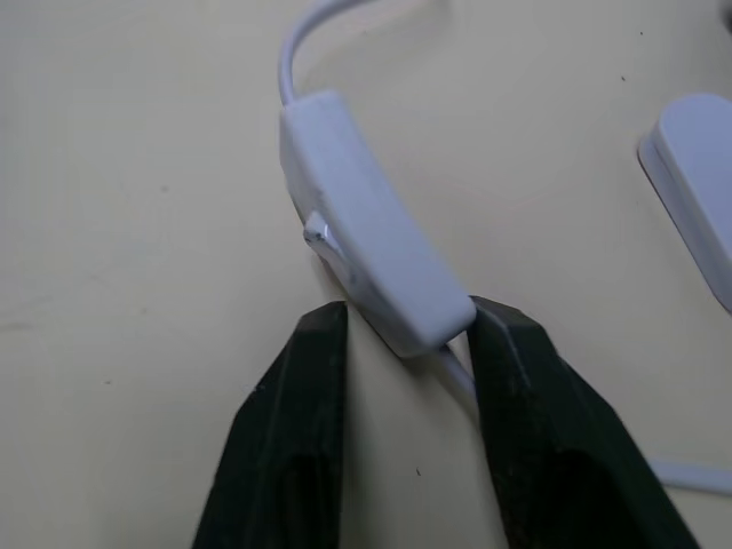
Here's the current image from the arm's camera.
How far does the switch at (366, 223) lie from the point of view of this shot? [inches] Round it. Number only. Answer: 3
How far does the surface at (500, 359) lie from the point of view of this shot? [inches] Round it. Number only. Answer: 3
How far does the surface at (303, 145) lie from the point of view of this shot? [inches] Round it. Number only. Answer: 4
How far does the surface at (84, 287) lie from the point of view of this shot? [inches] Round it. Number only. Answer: 4
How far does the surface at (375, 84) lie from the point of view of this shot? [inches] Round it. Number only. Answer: 5
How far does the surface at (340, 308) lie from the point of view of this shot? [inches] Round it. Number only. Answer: 4
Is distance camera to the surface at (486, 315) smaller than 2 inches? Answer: nope
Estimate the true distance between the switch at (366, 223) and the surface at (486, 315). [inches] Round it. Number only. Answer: 1
